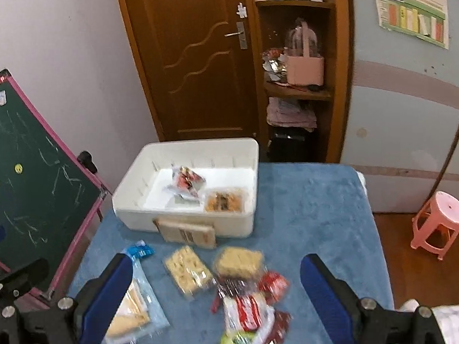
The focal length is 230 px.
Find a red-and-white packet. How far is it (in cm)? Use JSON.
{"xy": [188, 180], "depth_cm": 54.0}
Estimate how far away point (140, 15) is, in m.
1.167
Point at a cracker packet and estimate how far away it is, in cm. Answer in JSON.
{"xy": [225, 201], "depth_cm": 49.1}
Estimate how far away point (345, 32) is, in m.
0.574
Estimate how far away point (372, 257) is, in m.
0.363
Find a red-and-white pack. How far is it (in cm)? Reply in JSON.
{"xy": [247, 312], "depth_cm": 32.8}
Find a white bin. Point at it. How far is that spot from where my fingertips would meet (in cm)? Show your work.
Where the fingertips would meet: at (218, 254), depth: about 12.9 cm
White bin: at (141, 213), depth: about 45.2 cm
Ahead = object depth - fingertip depth = 45.2 - 12.9 = 32.3 cm
Right of the fingertips: about -15.5 cm
Down from the fingertips: about 0.8 cm
Total distance = sqrt(ahead^2 + right^2 + down^2) = sqrt(32.3^2 + (-15.5)^2 + 0.8^2) = 35.8 cm
